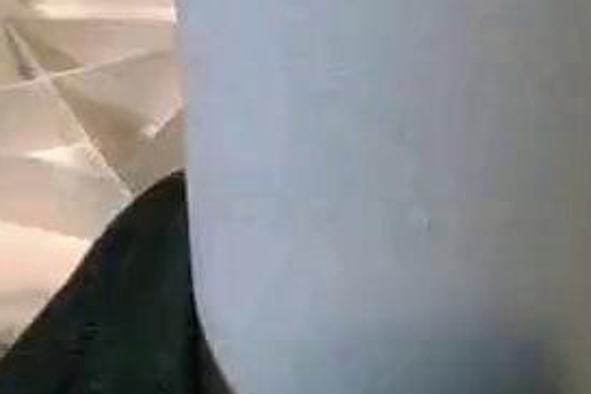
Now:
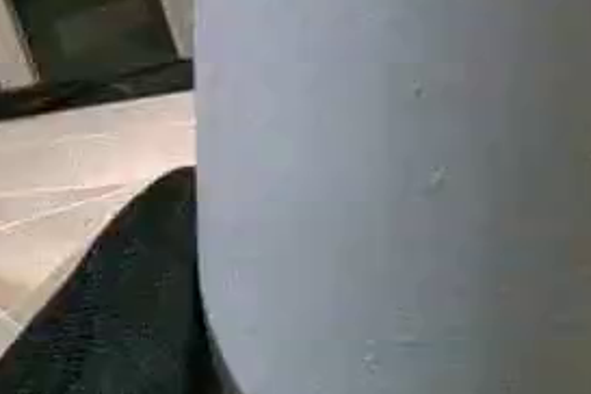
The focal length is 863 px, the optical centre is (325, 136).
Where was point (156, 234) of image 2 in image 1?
on the gripper
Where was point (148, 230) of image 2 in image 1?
on the gripper
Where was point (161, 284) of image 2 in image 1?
on the gripper
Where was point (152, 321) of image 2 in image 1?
on the gripper
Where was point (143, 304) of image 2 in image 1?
on the gripper
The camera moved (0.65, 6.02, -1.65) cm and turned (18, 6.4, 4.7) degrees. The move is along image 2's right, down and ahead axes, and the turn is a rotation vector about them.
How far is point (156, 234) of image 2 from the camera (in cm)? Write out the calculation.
In image 1: it moves with the camera, so can't triangulate
Depth by eye ≈ 7.6 cm
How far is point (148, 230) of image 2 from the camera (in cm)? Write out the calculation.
In image 1: it moves with the camera, so can't triangulate
Depth by eye ≈ 7.7 cm
